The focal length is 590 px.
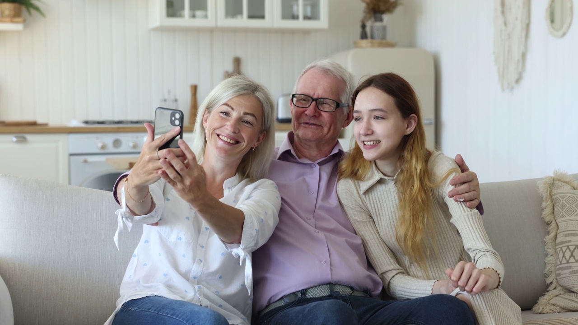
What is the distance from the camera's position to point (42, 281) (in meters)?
1.67

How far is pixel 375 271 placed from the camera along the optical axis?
180cm

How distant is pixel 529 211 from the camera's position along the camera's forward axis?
2.09m

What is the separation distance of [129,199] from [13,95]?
3.17 m

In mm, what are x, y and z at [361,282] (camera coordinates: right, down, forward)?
(210, 346, 1695)

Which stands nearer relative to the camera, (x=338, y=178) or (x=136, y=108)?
(x=338, y=178)

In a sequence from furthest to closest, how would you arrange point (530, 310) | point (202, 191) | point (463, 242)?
point (530, 310) > point (463, 242) > point (202, 191)

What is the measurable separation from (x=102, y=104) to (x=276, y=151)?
270 centimetres

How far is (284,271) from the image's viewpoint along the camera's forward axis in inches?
65.6

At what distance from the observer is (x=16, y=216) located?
169 centimetres

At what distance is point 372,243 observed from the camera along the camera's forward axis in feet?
5.81

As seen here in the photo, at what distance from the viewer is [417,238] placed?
66.6 inches

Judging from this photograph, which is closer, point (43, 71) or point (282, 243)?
point (282, 243)

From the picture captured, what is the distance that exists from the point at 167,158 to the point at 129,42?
330cm

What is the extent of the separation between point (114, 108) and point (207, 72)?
74 centimetres

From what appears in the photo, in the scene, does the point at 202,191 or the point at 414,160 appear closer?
the point at 202,191

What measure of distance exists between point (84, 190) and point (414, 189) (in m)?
0.99

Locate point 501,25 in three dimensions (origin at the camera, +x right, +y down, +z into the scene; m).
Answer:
(1.23, -0.80, 3.41)

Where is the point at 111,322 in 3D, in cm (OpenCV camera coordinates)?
(-45, 40, 148)

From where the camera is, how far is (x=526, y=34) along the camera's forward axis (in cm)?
324

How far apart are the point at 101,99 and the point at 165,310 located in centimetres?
323

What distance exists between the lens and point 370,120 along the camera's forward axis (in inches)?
69.6

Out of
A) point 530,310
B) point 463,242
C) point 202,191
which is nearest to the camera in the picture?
point 202,191
